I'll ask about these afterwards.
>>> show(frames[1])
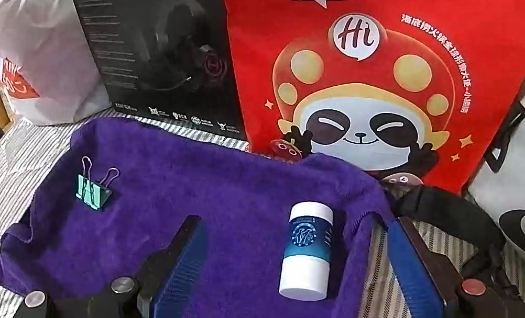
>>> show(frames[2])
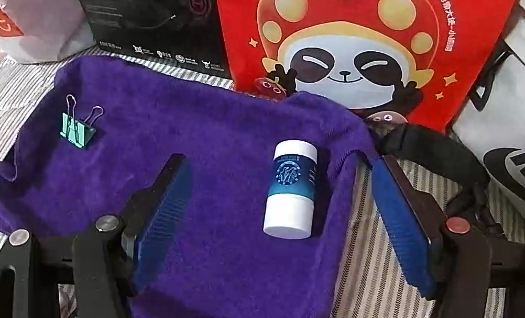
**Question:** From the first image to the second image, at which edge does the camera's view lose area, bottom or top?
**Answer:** top

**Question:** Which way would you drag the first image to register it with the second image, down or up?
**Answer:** up

